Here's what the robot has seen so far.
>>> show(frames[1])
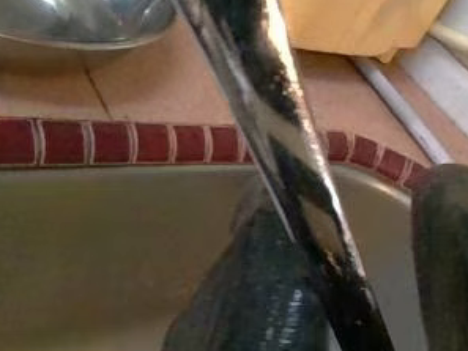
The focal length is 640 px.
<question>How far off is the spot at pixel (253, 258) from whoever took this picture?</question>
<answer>Roughly 2.7 in.</answer>
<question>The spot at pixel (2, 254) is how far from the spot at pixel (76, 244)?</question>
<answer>Roughly 1.2 in.</answer>
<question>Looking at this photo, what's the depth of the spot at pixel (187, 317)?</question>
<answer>Roughly 2.7 in.</answer>
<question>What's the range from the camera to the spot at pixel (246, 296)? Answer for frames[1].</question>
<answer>Roughly 2.6 in.</answer>
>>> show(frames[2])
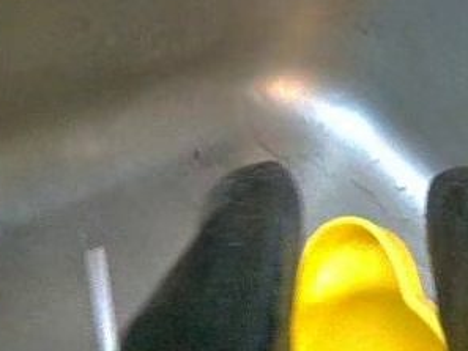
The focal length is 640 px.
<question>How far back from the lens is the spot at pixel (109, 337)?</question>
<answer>Roughly 10.3 in.</answer>
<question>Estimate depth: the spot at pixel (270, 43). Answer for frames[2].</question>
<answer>Roughly 12.7 in.</answer>
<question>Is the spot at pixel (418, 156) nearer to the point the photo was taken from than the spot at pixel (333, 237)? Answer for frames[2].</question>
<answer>No.</answer>
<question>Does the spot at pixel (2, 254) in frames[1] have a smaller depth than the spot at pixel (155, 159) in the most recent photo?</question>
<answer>Yes.</answer>
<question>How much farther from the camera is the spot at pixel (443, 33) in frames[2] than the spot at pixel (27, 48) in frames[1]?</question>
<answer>1.6 in.</answer>
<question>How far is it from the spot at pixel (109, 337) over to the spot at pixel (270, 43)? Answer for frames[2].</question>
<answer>Roughly 6.3 in.</answer>
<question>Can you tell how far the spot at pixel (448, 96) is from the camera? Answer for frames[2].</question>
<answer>Roughly 11.7 in.</answer>
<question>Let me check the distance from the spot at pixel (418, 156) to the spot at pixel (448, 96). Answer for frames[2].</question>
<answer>Roughly 1.5 in.</answer>
